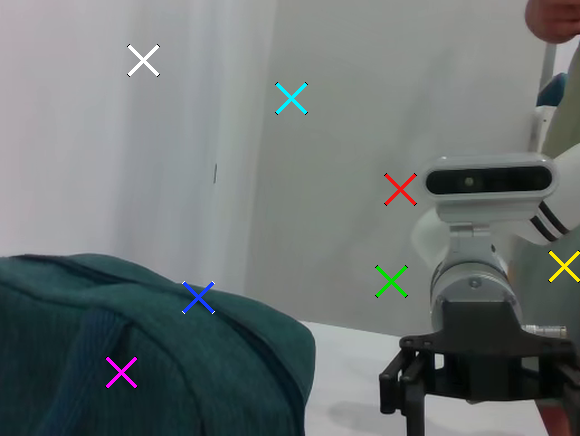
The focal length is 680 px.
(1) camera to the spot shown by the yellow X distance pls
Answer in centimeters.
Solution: 106.2
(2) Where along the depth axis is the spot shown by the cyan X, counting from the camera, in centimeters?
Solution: 170.9
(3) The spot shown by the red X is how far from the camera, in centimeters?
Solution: 172.6
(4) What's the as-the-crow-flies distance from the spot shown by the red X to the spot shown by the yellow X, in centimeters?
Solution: 69.6
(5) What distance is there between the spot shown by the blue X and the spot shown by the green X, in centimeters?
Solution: 151.9
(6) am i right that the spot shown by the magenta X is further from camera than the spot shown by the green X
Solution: Nope
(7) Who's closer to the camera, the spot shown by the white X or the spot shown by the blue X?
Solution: spot shown by the blue X
